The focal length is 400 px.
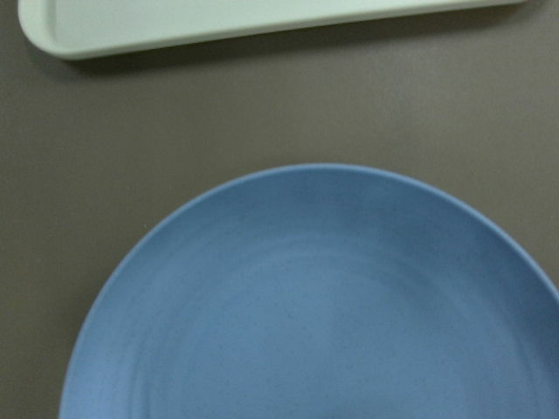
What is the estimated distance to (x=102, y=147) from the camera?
0.222 metres

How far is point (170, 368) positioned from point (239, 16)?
0.621 ft

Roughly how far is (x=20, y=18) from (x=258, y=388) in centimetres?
24.5

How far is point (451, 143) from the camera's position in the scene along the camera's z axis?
20.5 centimetres

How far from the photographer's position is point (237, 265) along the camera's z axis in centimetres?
19.9

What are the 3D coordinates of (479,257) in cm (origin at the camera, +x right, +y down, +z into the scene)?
(8.9, 2.2, 17.9)

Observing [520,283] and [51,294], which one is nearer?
[520,283]

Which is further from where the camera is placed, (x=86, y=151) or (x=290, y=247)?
(x=86, y=151)

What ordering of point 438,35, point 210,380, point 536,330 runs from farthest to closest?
point 438,35 > point 210,380 > point 536,330

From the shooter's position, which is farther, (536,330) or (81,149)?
(81,149)

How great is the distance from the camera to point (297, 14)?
221mm

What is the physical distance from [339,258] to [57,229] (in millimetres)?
150

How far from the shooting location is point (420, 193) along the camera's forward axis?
0.584ft

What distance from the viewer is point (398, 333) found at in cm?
19.0

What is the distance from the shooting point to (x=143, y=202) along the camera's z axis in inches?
8.43

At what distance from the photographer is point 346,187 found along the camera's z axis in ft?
0.604

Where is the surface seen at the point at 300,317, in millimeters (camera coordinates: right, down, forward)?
(10, 53, 195)

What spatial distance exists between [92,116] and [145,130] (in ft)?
0.107

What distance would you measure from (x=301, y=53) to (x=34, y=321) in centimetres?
20.0

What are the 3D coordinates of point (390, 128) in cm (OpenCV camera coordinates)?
(5.7, -4.1, 20.9)

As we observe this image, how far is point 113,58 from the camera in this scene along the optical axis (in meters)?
0.231

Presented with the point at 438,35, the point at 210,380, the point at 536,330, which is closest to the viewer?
the point at 536,330

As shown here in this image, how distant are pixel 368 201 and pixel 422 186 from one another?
2.5 centimetres
